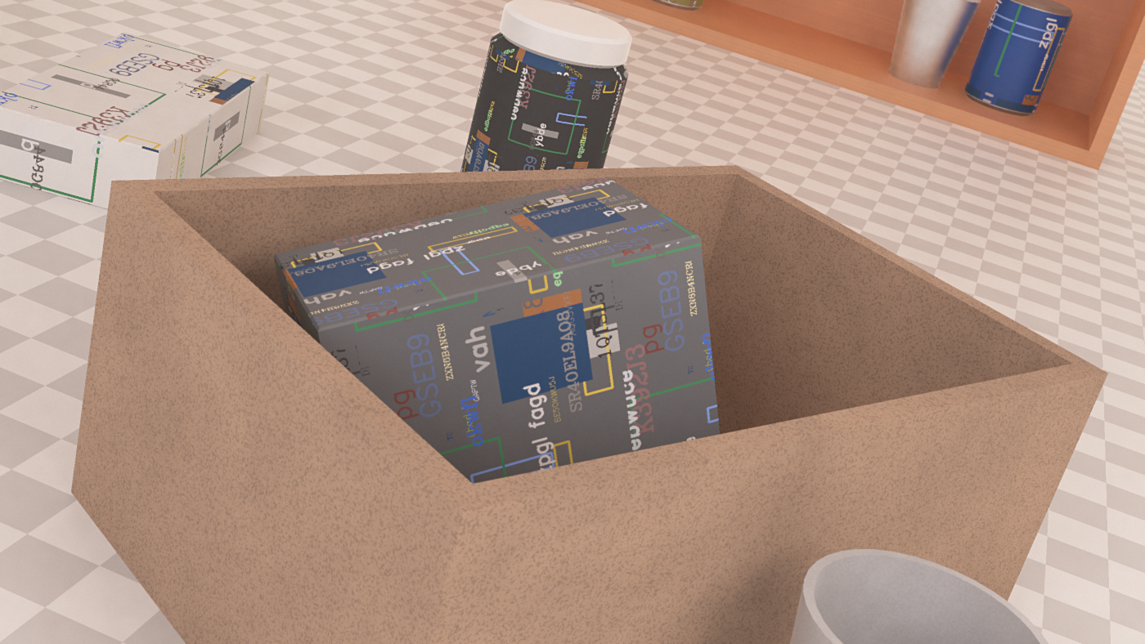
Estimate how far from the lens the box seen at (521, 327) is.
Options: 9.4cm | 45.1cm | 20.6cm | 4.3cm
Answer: 45.1cm
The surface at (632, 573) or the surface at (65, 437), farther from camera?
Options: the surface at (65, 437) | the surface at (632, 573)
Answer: the surface at (65, 437)
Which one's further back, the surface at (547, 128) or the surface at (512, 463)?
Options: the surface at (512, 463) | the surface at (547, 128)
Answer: the surface at (547, 128)
